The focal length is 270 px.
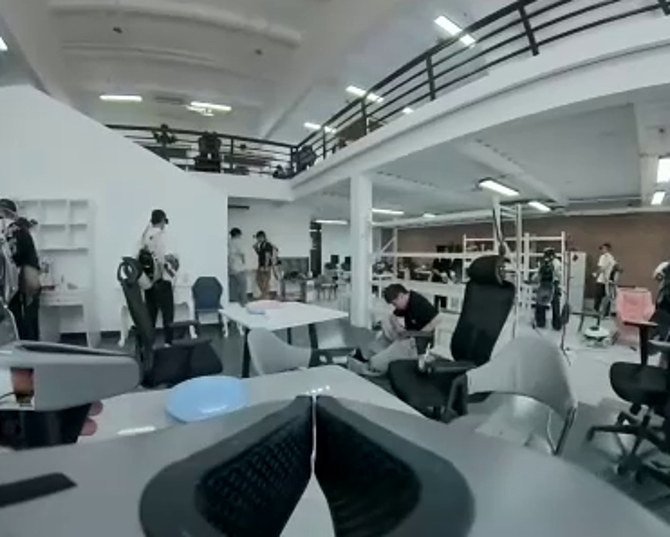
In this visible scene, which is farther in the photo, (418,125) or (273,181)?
(273,181)

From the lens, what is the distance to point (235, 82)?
6473mm

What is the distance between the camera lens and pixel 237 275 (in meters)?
5.376

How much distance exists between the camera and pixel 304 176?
5.395 meters

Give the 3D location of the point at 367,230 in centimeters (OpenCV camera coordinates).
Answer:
(49.4, -57.1, 408.2)

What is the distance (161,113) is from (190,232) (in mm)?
5905

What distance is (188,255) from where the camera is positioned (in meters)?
3.649

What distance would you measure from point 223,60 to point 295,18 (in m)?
2.140

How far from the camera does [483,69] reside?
2379 millimetres

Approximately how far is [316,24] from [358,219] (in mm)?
4669

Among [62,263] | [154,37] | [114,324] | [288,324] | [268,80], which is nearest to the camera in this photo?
[288,324]

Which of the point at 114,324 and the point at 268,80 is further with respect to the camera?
the point at 268,80

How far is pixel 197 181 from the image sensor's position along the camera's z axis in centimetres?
368.8

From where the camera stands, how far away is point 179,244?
11.697 feet

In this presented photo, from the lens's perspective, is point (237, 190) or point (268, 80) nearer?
point (237, 190)

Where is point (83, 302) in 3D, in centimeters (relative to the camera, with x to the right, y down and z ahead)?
(-301.0, 42.6, 252.1)

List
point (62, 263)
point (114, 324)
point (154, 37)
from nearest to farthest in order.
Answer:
point (62, 263) < point (114, 324) < point (154, 37)

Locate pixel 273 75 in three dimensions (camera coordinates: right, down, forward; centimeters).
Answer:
(-160.4, -528.2, 637.6)

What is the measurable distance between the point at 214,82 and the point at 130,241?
5837mm

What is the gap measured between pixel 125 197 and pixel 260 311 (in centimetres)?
295.9

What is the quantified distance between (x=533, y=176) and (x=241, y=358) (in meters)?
5.462

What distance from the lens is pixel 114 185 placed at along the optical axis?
2939 mm

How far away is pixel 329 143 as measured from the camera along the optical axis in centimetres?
525.8
